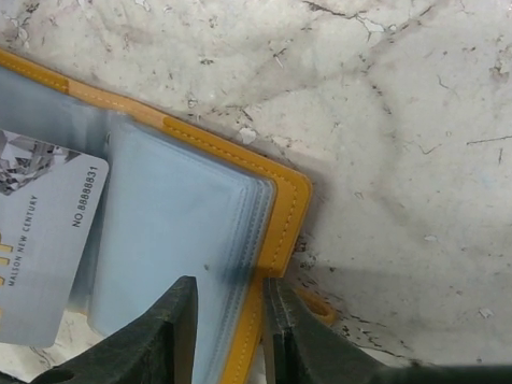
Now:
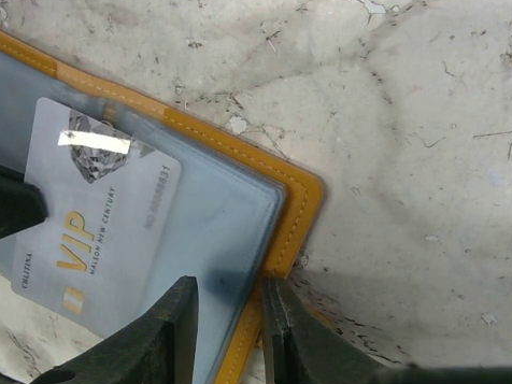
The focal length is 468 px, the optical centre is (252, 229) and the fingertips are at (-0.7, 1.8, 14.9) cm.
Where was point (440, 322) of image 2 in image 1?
[440, 317]
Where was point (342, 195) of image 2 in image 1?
[346, 199]
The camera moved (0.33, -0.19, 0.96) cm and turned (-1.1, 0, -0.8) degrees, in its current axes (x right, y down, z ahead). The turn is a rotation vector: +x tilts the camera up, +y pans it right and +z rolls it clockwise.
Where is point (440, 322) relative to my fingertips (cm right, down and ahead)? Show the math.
Same point in image 1: (440, 317)
Lens distortion: small
Without the rotation = (440, 317) rotated by (1.1, 0, 0.8) degrees = (438, 310)
Shift in y = 310 - 322 = -12 px
Pixels from centre = 310 - 229 = 81 px
Depth = (focal length * move down - pixels from centre * move ahead) / shift = (468 * (-0.19) - 81 * 0.96) / (-12) = (-88.92 - 77.76) / (-12) = -166.68 / (-12) = 13.9 cm
Right of the camera = (x - centre x) * depth / focal length = (440 - 252) * 13.9 / 468 = 5.6 cm
Down from the camera = (y - centre y) * depth / focal length = (322 - 229) * 13.9 / 468 = 2.8 cm
From the fingertips = (right, down, depth) - fingertips = (5.6, 2.8, 13.9) - (-0.7, 1.8, 14.9) = (6.3, 1.0, -1.0) cm
If I closed now, would that point be between the fingertips? no
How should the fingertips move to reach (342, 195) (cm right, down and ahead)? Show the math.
Same point in image 1: (346, 199)
Lens distortion: small
Without the rotation = (346, 199) rotated by (1.1, 0, 0.8) degrees = (347, 191)
Shift in x = 347 - 342 = 5 px, too small to triangulate
Depth by eye ~ 13.8 cm
Right of the camera = (x - centre x) * depth / focal length = (342 - 252) * 13.8 / 468 = 2.7 cm
Down from the camera = (y - centre y) * depth / focal length = (195 - 229) * 13.8 / 468 = -1.0 cm
From the fingertips = (right, down, depth) - fingertips = (2.7, -1.0, 13.8) - (-0.7, 1.8, 14.9) = (3.4, -2.8, -1.1) cm
If I closed now, would that point be between the fingertips? no
